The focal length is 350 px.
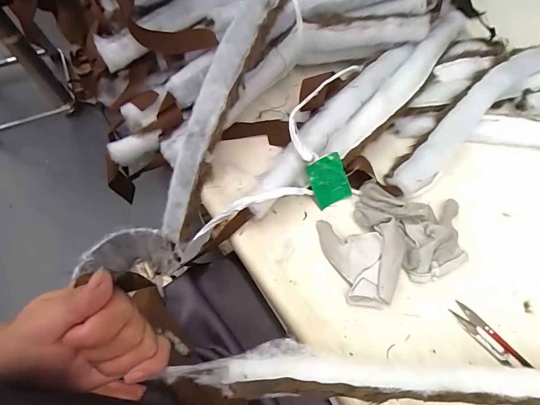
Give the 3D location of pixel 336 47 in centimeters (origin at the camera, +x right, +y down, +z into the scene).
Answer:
(8.8, -20.6, 45.5)

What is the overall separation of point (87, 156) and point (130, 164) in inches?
52.68

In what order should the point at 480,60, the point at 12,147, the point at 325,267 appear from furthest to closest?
1. the point at 12,147
2. the point at 480,60
3. the point at 325,267

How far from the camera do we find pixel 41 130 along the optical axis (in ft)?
5.059

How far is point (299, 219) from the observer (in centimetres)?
40.6

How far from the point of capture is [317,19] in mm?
433

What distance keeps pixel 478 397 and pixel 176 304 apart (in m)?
0.377

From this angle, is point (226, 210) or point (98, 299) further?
point (226, 210)

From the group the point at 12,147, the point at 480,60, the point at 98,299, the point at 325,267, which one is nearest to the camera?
the point at 98,299

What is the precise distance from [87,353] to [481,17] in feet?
2.348

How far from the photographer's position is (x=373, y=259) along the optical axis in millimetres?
359

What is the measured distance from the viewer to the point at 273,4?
0.404 m

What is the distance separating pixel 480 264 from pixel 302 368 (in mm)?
249

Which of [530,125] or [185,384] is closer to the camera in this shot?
[185,384]

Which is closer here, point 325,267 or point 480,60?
point 325,267

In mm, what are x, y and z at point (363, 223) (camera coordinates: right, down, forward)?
(107, 24, 387)

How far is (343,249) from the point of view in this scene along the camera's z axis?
36.8 cm

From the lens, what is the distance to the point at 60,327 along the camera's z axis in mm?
225

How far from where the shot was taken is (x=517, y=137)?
444 mm

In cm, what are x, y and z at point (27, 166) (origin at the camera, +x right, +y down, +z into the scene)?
(-103.5, -15.6, 155.5)

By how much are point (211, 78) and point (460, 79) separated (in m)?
0.339

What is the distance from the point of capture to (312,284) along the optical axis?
0.366 m

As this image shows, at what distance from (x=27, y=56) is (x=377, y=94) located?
1401 millimetres
